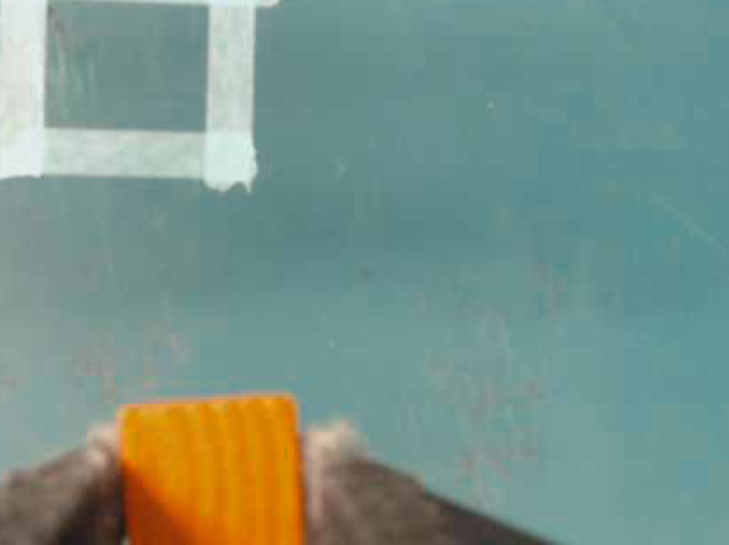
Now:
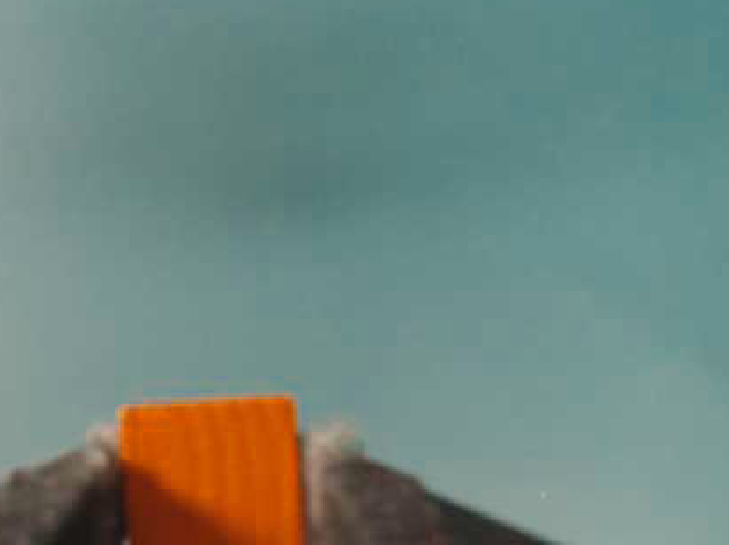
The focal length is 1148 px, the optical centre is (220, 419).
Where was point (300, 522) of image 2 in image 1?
moved
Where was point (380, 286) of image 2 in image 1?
out of view
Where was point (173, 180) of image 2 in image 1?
out of view
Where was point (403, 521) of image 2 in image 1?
on the gripper
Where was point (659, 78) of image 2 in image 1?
out of view
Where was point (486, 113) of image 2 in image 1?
out of view
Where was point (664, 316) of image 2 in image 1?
out of view
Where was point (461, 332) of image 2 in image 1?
out of view
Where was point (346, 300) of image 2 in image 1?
out of view
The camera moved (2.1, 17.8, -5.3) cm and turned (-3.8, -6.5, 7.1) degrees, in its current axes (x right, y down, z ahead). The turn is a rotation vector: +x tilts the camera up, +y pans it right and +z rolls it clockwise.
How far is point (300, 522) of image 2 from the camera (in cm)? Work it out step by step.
Match in image 1: it moved, so can't triangulate
Depth ≈ 14.9 cm
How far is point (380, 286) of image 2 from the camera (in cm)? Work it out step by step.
Match in image 1: out of view, so can't triangulate
Depth ≈ 32.8 cm
